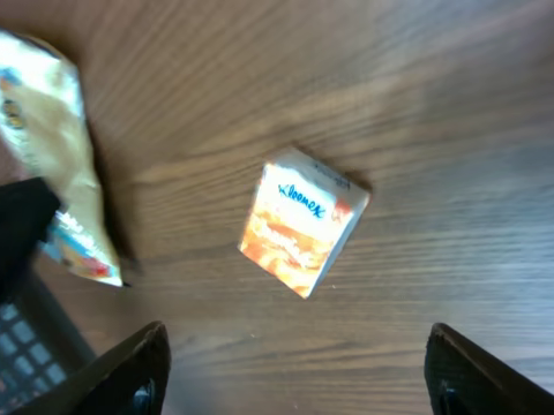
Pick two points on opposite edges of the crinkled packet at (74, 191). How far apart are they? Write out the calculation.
True size ≈ 20.8 cm
Edge pixels: (4, 31), (115, 284)
Size in pixels = √((115 − 4)² + (284 − 31)²) = 276 px
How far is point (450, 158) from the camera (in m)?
0.173
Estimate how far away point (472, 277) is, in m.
0.195
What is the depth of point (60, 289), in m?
0.488
